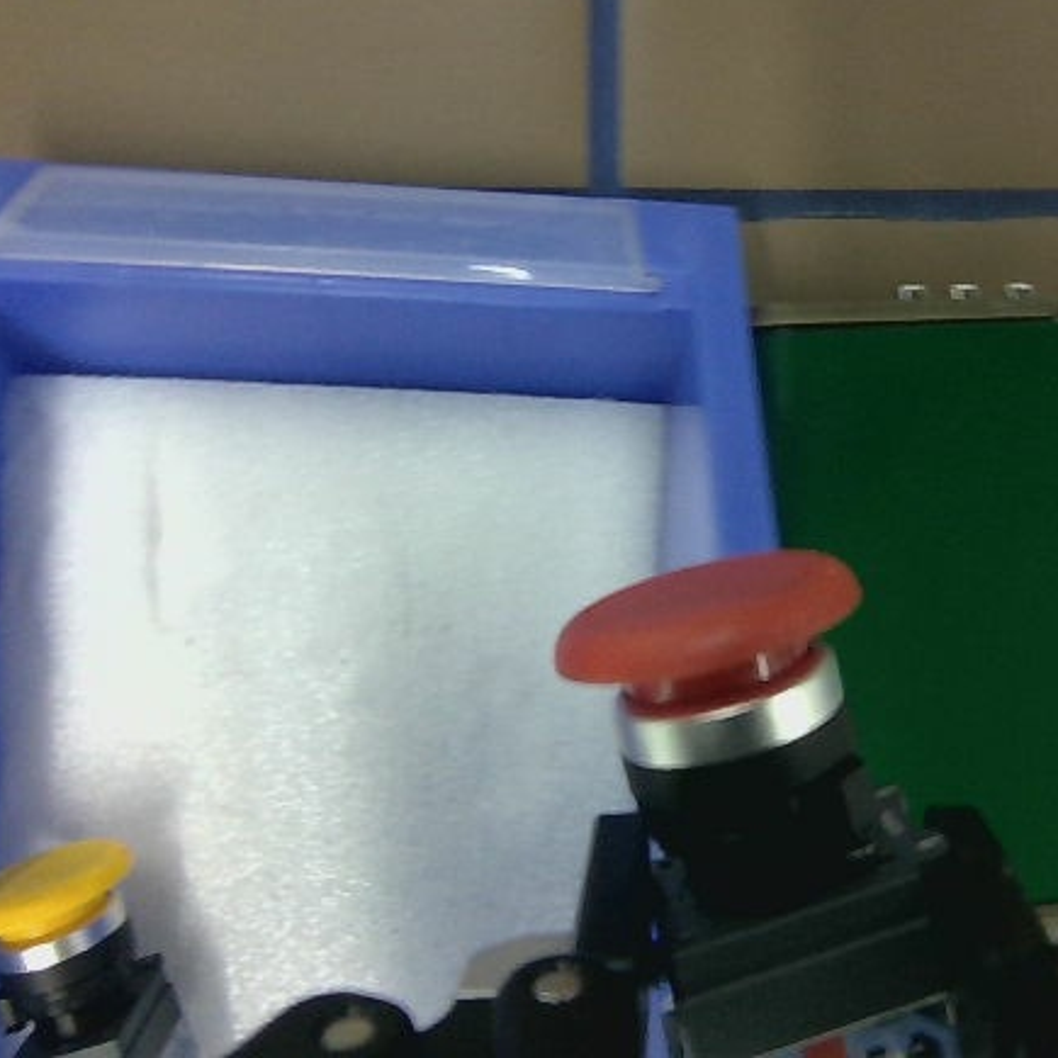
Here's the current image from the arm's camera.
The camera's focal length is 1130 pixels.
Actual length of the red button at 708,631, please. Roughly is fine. Around 39 mm long.
